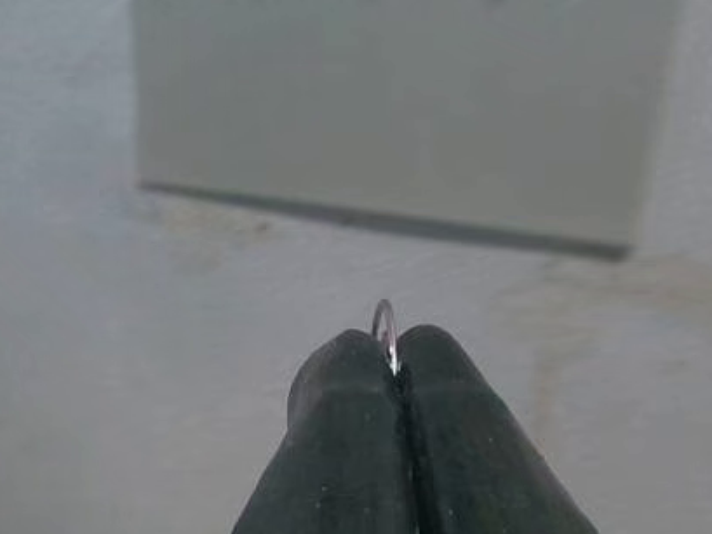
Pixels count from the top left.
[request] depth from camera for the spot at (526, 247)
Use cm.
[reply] around 34.8 centimeters
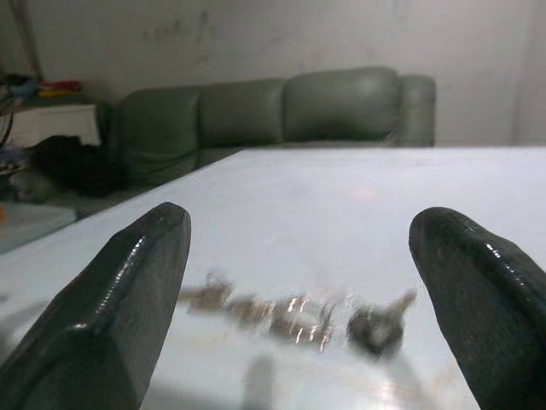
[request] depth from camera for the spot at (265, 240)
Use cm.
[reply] around 38.5 centimeters
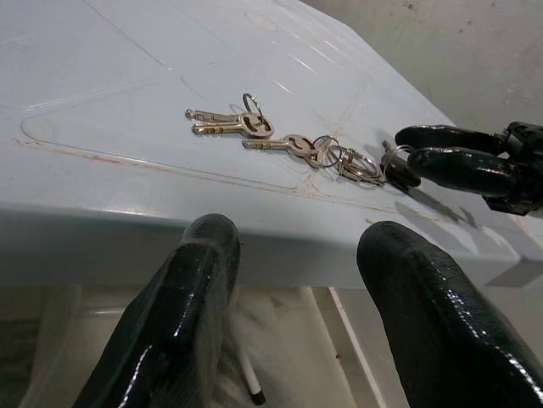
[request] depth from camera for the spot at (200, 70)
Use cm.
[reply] around 23.7 centimeters
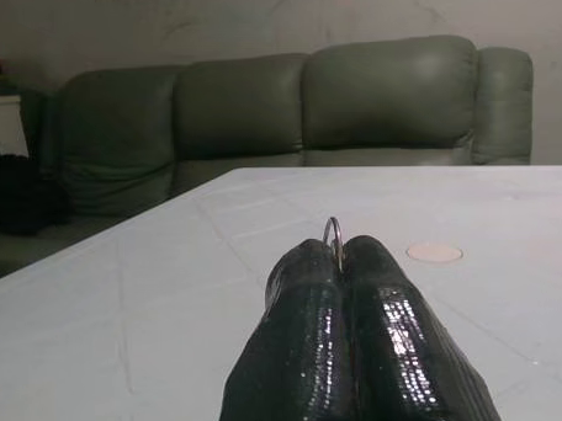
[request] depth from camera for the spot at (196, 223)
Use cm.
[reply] around 59.1 centimeters
